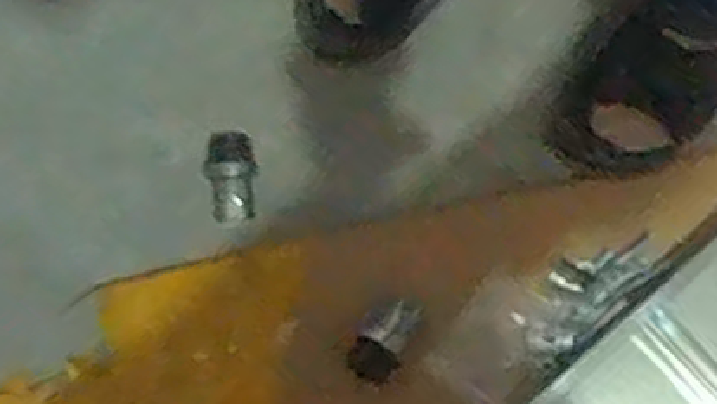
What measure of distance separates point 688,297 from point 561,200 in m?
0.117

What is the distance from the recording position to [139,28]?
90.0 cm

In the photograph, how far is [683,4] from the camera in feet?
2.655

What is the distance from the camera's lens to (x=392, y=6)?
852mm

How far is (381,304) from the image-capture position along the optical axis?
0.811 metres

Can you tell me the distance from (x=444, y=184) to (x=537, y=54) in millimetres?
130

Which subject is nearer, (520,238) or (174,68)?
(520,238)

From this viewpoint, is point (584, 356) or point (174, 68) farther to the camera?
point (174, 68)

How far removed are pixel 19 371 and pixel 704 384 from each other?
0.515 meters

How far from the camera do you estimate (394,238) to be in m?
0.824

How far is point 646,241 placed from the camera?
0.816 m

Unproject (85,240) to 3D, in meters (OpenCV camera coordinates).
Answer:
(-0.222, 0.031, 0.869)

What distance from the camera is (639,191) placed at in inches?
32.26

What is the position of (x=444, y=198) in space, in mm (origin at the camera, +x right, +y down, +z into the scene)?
(66, -3, 831)

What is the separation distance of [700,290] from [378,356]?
9.25 inches

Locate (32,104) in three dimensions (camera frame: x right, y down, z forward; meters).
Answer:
(-0.275, -0.082, 0.894)

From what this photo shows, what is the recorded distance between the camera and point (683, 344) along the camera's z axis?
769 mm

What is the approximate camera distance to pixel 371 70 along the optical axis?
853 mm

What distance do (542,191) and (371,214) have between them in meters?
0.133

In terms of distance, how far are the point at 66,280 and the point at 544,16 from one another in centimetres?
43.7

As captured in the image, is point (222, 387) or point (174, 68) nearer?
point (222, 387)
